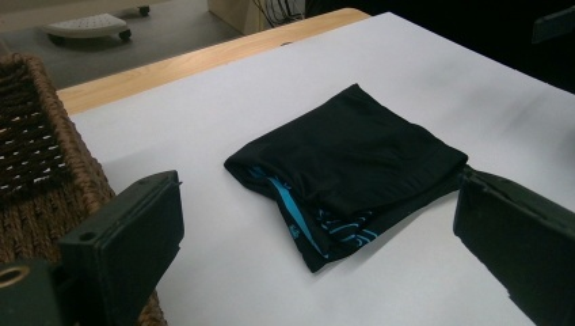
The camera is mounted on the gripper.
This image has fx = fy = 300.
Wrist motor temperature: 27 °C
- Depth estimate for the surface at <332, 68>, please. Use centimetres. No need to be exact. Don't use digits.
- forty-six centimetres
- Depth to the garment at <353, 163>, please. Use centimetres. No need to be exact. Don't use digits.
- twenty-nine centimetres
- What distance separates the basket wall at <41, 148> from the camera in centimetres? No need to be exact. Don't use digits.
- twenty-five centimetres
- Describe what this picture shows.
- A folded black cloth item with blue markings lies on a white tabletop between two dark gripper fingers, with a brown woven basket at the left.
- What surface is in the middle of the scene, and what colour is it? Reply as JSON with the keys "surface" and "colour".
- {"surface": "table", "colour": "white"}
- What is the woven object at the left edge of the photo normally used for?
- Holding or storing things
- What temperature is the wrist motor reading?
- 27 °C
